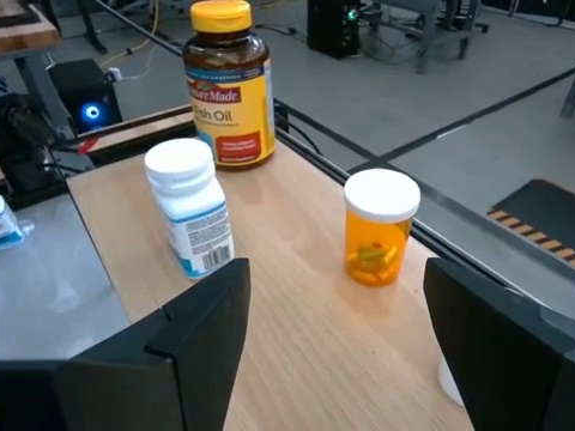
By my estimate, the spot at pixel (568, 187) is 219 cm from the camera.
Of the spot at pixel (273, 232) and the spot at pixel (489, 156), the camera is farther from the spot at pixel (489, 156).
For the spot at pixel (286, 67) versus the spot at pixel (486, 296), closer to the camera is the spot at pixel (486, 296).
A string stretched from the spot at pixel (568, 187) to the spot at pixel (286, 67) would measure 264 cm.
The camera's distance to the spot at pixel (466, 70) comes out to 367 cm.
Along the camera's viewing axis, the spot at pixel (334, 269) is 27 cm out.
